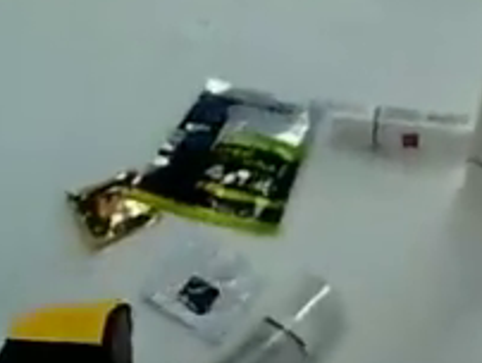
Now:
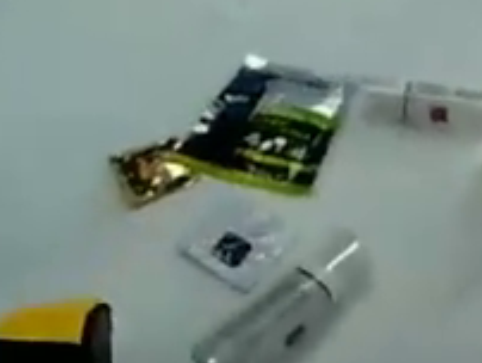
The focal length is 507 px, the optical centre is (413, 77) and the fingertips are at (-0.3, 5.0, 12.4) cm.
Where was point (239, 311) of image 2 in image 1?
out of view
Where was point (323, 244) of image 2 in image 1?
[292, 290]
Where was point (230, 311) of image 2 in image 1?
out of view
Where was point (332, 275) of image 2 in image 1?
[303, 324]
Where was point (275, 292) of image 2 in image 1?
[245, 345]
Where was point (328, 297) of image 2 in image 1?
[300, 348]
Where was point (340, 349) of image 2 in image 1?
out of view
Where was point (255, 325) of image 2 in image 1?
out of view
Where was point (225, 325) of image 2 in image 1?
out of view
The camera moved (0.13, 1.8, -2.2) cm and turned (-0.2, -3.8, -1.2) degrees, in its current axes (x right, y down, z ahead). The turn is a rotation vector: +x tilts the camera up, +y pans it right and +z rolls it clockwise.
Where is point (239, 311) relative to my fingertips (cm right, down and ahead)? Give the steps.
In image 1: out of view, so can't triangulate
Estimated depth ≈ 24.3 cm
Right of the camera ≈ -9.4 cm
Down from the camera ≈ 12.7 cm
From the fingertips = (right, down, depth) - fingertips = (-9.4, 12.7, 24.3) - (-0.3, 5.0, 12.4) = (-9.1, 7.7, 11.9) cm
Between the fingers? no
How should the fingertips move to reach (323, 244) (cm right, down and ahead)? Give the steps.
In image 1: (292, 290)
Lens distortion: too large to triangulate
Estimated depth ≈ 29.7 cm
Right of the camera ≈ -5.5 cm
Down from the camera ≈ 10.3 cm
From the fingertips = (right, down, depth) - fingertips = (-5.5, 10.3, 29.7) - (-0.3, 5.0, 12.4) = (-5.2, 5.3, 17.3) cm
Between the fingers? no
